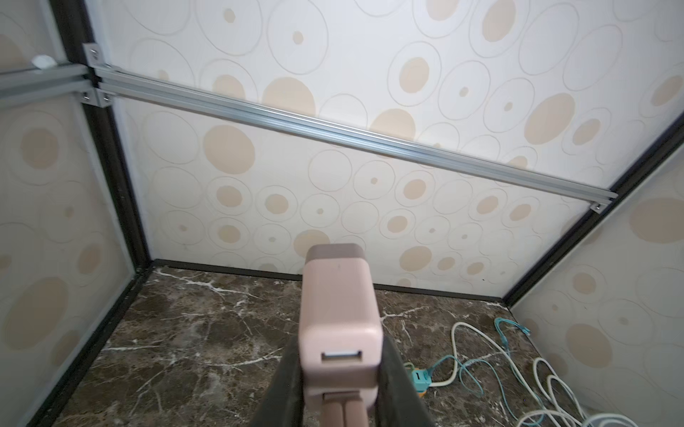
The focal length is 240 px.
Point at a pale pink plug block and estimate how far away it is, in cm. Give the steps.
Pixel: (340, 328)
Edge pixels: (299, 328), (381, 325)
Size in pixels = sqrt((381 - 299)**2 + (328 - 325)**2) = 82 px
Physical size ~ 2.4 cm
Depth = focal length * physical size / size in pixels = 240 * 2.4 / 82 = 7.0 cm
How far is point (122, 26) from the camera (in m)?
0.383
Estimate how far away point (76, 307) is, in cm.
47.0
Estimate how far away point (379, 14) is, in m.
0.404
